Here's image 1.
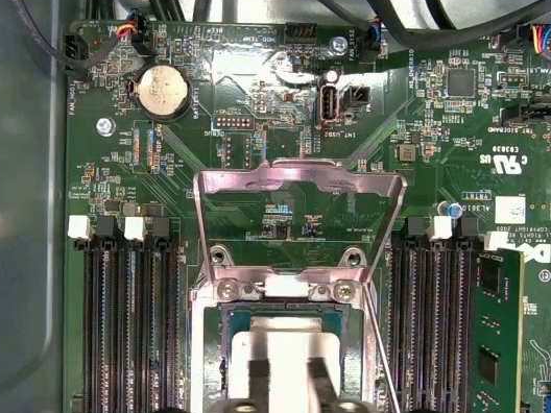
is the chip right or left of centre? Right
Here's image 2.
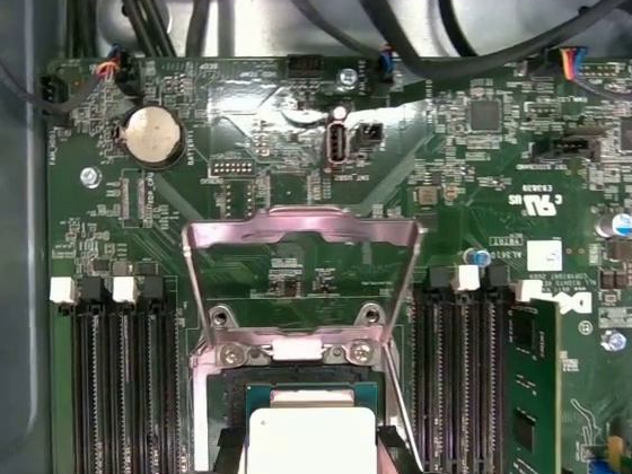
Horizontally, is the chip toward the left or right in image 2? Right
